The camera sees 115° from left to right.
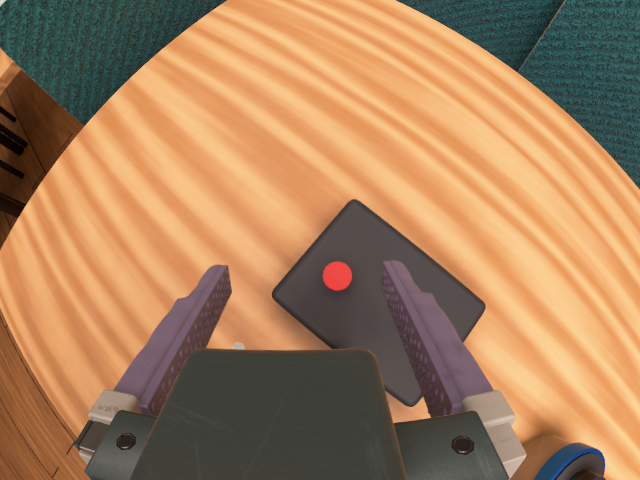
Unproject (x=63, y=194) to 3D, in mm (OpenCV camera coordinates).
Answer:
(-390, -69, 372)

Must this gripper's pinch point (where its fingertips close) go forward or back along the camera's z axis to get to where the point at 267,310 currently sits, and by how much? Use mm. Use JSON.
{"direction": "forward", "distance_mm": 162}

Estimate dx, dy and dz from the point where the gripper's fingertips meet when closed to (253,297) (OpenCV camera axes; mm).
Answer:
(-63, 42, 165)

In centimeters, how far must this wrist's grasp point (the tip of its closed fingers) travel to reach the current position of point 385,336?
15.0

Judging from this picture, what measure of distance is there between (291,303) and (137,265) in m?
0.204

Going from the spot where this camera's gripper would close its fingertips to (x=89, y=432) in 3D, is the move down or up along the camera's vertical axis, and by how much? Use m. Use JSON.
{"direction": "down", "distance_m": 0.028}

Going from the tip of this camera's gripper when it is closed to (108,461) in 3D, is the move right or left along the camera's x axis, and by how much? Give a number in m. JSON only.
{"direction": "left", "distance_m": 0.034}

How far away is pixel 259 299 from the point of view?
332mm

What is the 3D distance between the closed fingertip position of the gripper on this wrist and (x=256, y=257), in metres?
0.186

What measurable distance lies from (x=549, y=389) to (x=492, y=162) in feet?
0.984

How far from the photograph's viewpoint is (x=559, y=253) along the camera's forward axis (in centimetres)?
33.2

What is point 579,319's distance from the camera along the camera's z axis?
0.311m

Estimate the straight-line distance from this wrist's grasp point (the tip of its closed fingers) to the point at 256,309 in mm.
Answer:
181

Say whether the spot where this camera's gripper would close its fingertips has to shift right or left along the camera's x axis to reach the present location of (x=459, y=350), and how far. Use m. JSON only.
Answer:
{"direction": "right", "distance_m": 0.052}

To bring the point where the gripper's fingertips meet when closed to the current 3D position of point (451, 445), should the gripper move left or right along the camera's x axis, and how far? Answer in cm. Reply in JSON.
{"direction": "right", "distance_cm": 3.3}

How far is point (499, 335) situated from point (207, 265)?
342mm

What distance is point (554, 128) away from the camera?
37.6 centimetres

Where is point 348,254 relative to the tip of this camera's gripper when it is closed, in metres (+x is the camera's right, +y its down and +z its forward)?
(0.035, -0.006, 0.133)

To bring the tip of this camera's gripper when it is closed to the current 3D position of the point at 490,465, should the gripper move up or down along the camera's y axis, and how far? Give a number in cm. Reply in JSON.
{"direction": "down", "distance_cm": 2.2}

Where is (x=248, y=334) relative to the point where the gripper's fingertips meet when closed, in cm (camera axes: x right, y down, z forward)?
(-6.8, 8.1, 15.6)
